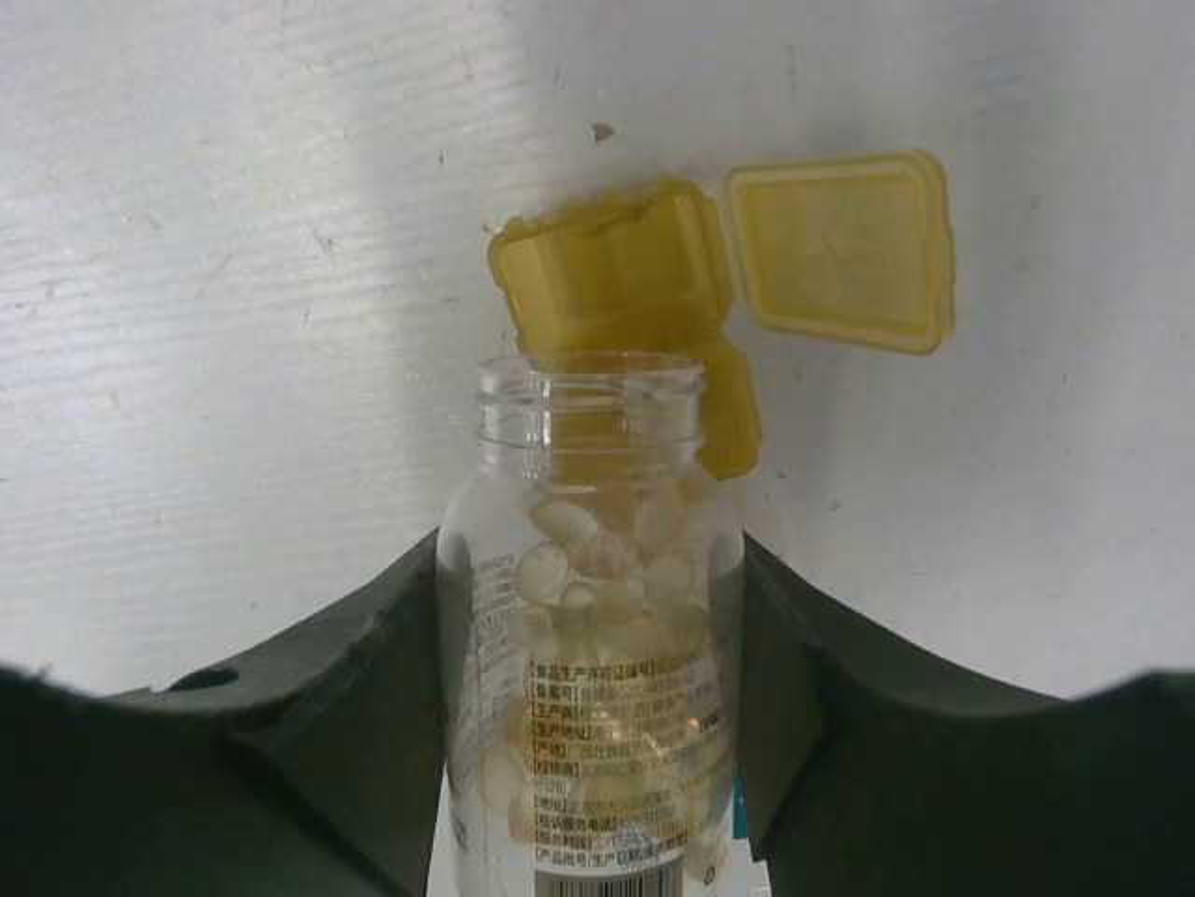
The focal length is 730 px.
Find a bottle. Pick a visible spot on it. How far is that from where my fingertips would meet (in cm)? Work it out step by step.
Where the fingertips would meet: pixel (593, 540), depth ≈ 14.9 cm
Bottle: pixel (590, 546), depth ≈ 10.5 cm
Ahead = object depth - fingertip depth = 10.5 - 14.9 = -4.4 cm
Right of the fingertips ≈ 0.0 cm
Down from the fingertips ≈ -0.4 cm
Straight-line distance = √(ahead² + right² + down²) = √((-4.4)² + 0.0² + (-0.4)²) = 4.4 cm
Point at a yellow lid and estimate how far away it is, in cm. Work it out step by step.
Location: (844, 238)
Edges: (834, 158), (851, 341)
Apparent span = √((851 - 834)² + (341 - 158)²) = 184 px
Physical span ≈ 2.8 cm
Distance from the camera = focal length × physical span / apparent span = 730 × 2.8 / 184 = 11.1 cm
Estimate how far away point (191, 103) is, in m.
0.138
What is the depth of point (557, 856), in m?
0.106
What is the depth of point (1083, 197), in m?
0.143
